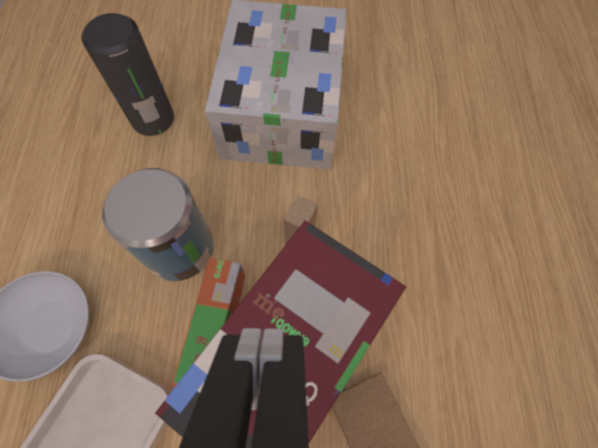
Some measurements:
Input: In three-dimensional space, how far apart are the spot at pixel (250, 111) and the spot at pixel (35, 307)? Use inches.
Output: 11
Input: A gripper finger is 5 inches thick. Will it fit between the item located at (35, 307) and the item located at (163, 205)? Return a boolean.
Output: False
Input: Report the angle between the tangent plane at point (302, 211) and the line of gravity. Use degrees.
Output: 90
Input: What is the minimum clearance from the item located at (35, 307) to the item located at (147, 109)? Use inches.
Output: 7
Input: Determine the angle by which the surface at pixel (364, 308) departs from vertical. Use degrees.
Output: 90
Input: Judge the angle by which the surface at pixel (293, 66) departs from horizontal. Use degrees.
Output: 0
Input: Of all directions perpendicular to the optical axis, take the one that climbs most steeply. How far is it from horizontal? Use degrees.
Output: 23
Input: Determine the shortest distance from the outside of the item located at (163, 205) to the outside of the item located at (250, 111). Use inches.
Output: 3
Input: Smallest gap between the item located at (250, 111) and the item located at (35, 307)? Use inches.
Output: 8
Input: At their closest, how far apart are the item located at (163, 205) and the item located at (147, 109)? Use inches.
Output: 4
